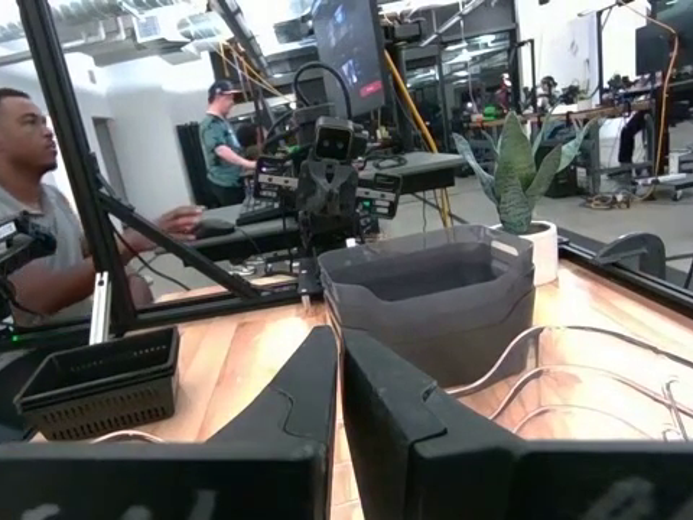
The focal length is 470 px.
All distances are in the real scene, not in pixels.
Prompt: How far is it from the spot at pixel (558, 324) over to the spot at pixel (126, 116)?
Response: approximately 466.5 cm

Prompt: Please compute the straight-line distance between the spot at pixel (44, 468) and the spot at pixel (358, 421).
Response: approximately 6.1 cm

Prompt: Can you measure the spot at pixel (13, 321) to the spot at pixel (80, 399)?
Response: approximately 43.0 cm

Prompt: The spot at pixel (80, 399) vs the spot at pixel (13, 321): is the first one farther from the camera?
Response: no

